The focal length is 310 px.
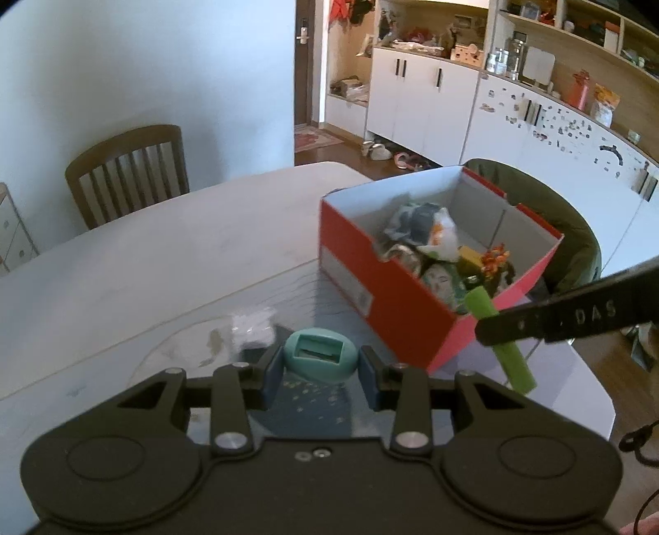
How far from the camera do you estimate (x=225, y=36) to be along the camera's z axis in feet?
2.479

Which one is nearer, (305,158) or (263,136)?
(263,136)

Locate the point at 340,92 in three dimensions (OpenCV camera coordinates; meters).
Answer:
(0.129, -1.588, 2.285)

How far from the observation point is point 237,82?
901 mm

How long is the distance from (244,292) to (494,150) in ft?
5.555

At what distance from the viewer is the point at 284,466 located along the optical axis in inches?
2.05

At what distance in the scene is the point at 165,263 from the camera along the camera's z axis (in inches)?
14.46

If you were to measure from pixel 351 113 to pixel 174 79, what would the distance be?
5.960 feet

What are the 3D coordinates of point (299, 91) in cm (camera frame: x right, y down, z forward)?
(-23.5, -170.4, 242.0)

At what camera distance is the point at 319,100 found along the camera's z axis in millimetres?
2438

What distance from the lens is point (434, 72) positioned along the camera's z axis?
4.930 feet

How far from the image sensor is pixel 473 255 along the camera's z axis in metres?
0.361

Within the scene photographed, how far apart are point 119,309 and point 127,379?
101mm

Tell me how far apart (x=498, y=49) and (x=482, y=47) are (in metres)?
0.148

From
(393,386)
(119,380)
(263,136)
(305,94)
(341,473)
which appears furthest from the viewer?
(305,94)

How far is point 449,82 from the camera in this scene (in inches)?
57.35

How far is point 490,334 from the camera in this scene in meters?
0.222

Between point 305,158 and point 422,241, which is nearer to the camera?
point 422,241

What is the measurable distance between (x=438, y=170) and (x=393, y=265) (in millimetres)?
220

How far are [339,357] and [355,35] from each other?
2.763 metres

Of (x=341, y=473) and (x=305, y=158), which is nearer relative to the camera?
(x=341, y=473)

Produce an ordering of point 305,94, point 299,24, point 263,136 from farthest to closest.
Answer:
point 305,94 → point 299,24 → point 263,136

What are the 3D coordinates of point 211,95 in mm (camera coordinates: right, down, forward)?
(-399, -638, 882)
